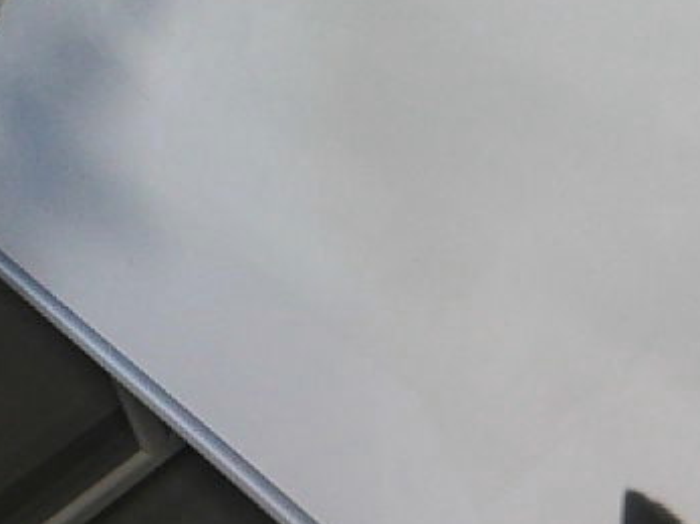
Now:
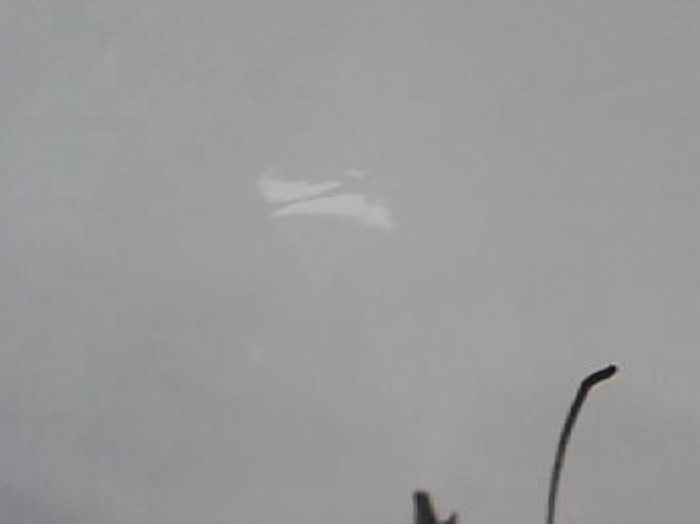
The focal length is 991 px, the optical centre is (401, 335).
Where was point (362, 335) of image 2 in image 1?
[641, 171]
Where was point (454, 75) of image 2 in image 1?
out of view
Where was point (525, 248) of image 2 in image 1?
out of view
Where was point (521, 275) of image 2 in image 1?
out of view
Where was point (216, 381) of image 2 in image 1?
[467, 188]
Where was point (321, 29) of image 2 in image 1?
out of view
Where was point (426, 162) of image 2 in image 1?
out of view
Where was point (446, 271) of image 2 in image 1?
out of view
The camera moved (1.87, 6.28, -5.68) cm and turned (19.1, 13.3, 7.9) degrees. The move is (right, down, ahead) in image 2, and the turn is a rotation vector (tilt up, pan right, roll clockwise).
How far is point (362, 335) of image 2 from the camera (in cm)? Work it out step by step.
In image 1: (641, 171)
Lens distortion: small
With the camera's turn undone = (641, 171) rotated by (-19.1, -13.3, -7.9) degrees = (404, 490)
Shift in y = 490 - 335 = 155 px
Pixels from centre = 490 - 335 = 155 px
Depth = (focal length * move down - pixels from centre * move ahead) / shift = (991 * 6.28 - 155 * (-5.68)) / 155 = (6223.48 - (-880.4)) / 155 = 7103.88 / 155 = 45.8 cm
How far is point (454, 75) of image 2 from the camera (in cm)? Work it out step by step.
In image 1: out of view, so can't triangulate
Depth by eye ≈ 44.3 cm
